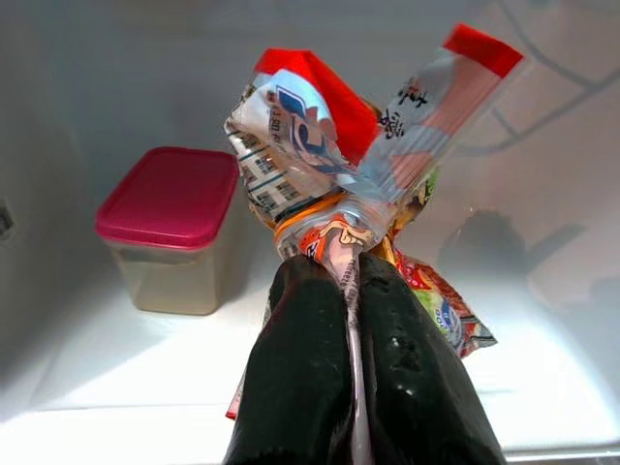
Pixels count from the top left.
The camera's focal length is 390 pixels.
Of the small red-lidded container at (175, 227) and the crinkled snack packet at (329, 145), the camera is closer to the crinkled snack packet.
Comparing how far the spot at pixel (260, 339) and the spot at pixel (400, 192) are from the camera, the nearer is the spot at pixel (260, 339).
From where the picture was taken, the spot at pixel (399, 108) is about 3.4 inches away.
In terms of distance to the camera, between the spot at pixel (579, 427) and the spot at pixel (368, 405) the larger belongs to the spot at pixel (579, 427).
The z-distance from the camera to the spot at pixel (473, 56) is 3.0 inches.
